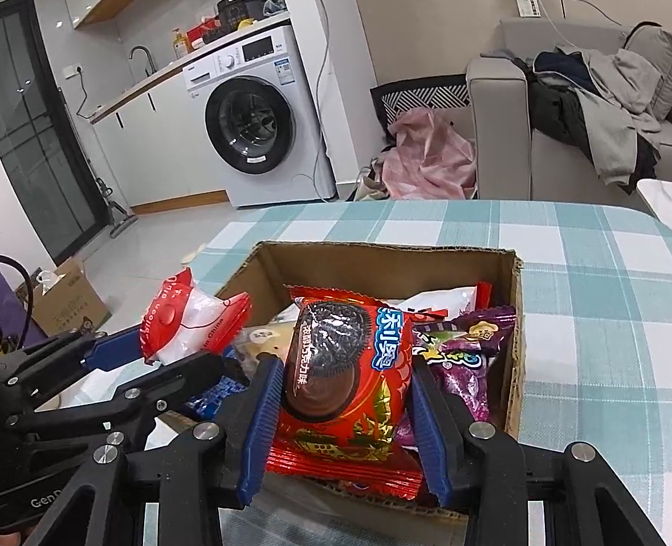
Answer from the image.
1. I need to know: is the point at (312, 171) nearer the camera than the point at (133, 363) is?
no
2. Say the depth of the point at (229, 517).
22.0cm
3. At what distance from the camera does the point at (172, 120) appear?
183.0cm
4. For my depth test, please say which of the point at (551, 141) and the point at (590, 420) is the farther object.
the point at (551, 141)
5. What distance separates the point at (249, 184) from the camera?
193.1cm
